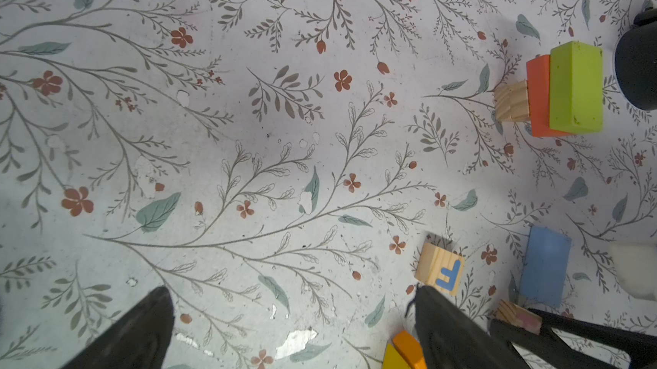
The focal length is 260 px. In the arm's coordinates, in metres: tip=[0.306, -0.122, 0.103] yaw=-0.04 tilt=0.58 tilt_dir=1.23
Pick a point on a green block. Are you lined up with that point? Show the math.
Green block: at (576, 59)
Where the gripper would land: (269, 238)
Gap right in the image ~ 0.217 m
Gap up in the image ~ 0.123 m
Image right, in the arm's axes = (cos(yaw), sin(yaw)) = (cos(-0.04), sin(-0.04)) = (0.999, -0.040)
Image up, in the arm's axes = (-sin(yaw), cos(yaw)) = (0.040, 0.999)
Move = gap right * image right + gap up * image up = 0.217 * (0.999, -0.040) + 0.123 * (0.040, 0.999) = (0.222, 0.114) m
Target = tip + move = (0.306, -0.122) + (0.222, 0.114) = (0.528, -0.008) m
Distance to move = sqrt(0.222**2 + 0.114**2) = 0.250 m
Lined up (within 0.02 m)? 0.250 >= 0.02, so no
